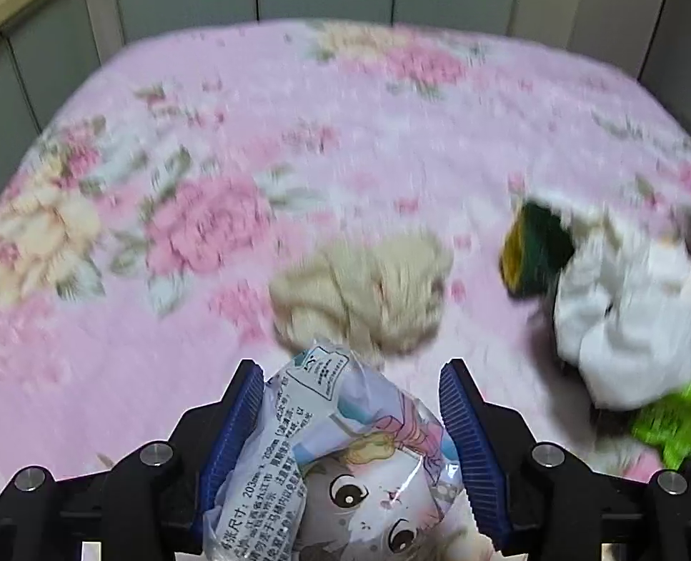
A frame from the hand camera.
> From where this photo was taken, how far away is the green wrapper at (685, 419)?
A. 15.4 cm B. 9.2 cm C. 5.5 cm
A.
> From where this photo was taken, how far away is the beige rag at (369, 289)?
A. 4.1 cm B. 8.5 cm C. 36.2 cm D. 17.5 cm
D.
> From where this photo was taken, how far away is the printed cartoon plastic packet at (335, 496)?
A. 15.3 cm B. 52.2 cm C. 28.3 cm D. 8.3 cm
D.
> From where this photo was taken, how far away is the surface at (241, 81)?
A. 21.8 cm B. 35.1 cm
B.
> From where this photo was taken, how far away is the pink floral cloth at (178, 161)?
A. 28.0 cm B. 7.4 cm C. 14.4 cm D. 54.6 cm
A.
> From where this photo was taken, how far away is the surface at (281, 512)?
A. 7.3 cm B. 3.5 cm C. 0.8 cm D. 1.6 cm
A.
